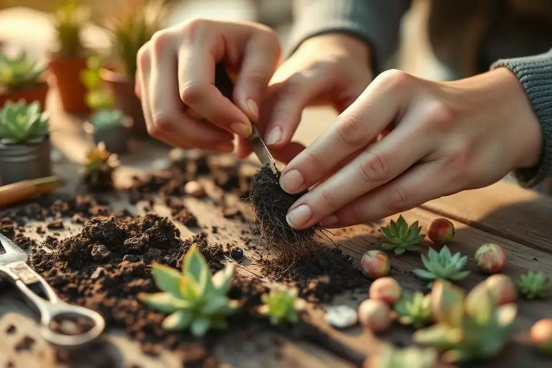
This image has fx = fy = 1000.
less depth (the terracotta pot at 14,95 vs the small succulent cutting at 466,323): small succulent cutting
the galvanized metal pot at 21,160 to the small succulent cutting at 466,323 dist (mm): 474
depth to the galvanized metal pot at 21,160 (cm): 95.1
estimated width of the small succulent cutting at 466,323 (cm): 6.5
